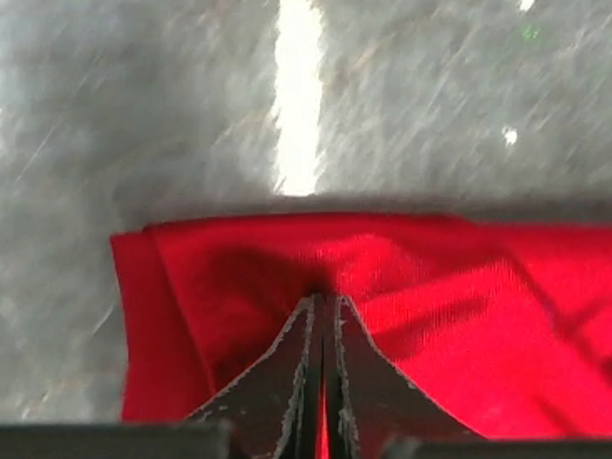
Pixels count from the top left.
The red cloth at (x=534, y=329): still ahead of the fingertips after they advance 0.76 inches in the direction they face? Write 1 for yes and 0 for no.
0
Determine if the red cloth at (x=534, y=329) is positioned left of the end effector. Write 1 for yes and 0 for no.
0
